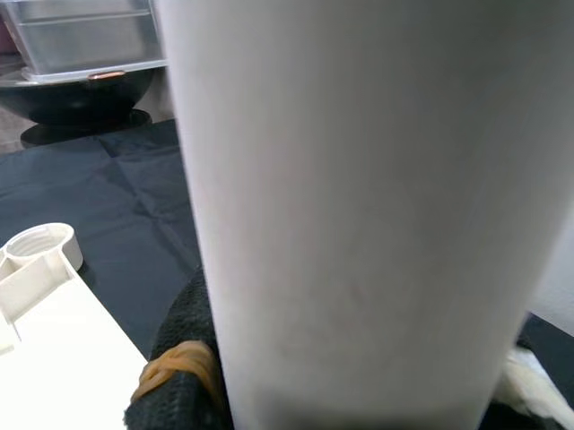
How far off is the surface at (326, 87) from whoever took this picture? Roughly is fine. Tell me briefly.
About 44mm from the camera.

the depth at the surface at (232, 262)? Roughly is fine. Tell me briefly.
57mm, roughly.

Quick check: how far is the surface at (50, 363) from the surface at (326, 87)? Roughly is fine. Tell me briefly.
I get 319mm.

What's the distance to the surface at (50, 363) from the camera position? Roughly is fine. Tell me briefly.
I'd say 271mm.

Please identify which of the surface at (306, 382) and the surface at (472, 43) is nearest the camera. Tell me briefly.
That would be the surface at (472, 43).

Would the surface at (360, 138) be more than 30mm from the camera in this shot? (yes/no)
yes

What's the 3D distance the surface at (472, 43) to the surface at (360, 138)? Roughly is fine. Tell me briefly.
Approximately 16mm.

